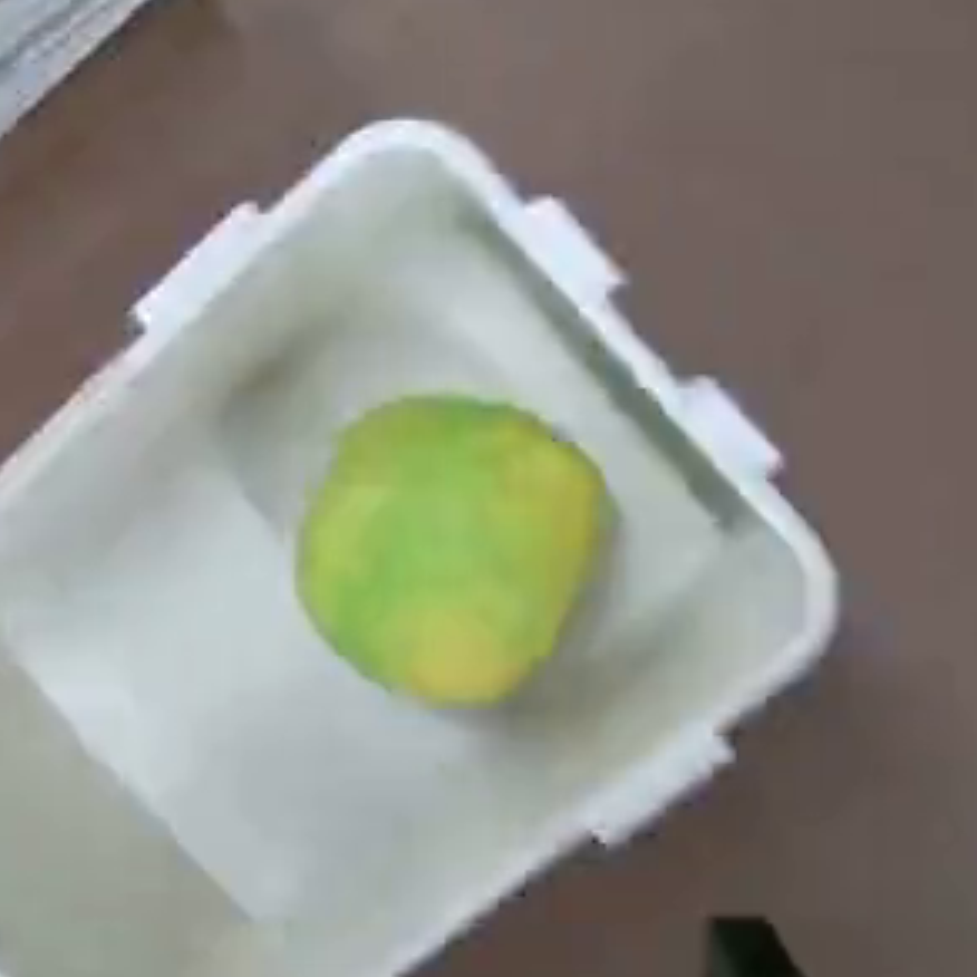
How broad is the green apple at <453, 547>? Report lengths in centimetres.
7.6 centimetres

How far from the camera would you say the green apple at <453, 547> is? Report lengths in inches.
13.1 inches

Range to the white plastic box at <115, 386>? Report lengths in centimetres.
29.2 centimetres

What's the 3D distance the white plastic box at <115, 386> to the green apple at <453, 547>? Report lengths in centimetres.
9.5 centimetres

